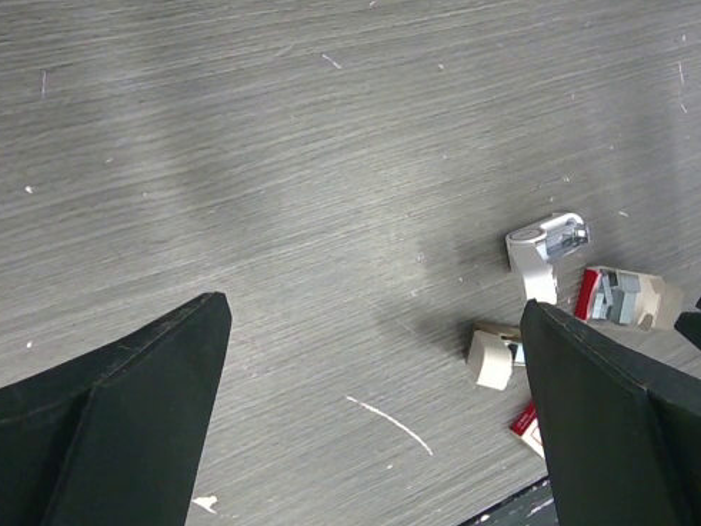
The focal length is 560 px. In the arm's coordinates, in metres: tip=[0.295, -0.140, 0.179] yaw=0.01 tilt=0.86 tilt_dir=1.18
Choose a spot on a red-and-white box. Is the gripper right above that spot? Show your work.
Red-and-white box: pixel (526, 426)
Where the gripper would land: (247, 242)
Gap right in the image: about 0.188 m
Gap up in the image: about -0.133 m
Image right, in the arm's axes = (cos(yaw), sin(yaw)) = (cos(0.01), sin(0.01)) = (1.000, 0.010)
Image up, in the arm's axes = (-sin(yaw), cos(yaw)) = (-0.010, 1.000)
Move = gap right * image right + gap up * image up = 0.188 * (1.000, 0.010) + (-0.133) * (-0.010, 1.000) = (0.189, -0.131) m
Target = tip + move = (0.295, -0.140) + (0.189, -0.131) = (0.484, -0.271) m
Distance to move = sqrt(0.189^2 + (-0.131)^2) = 0.230 m
Lined up (within 0.02 m)? 0.230 >= 0.02, so no
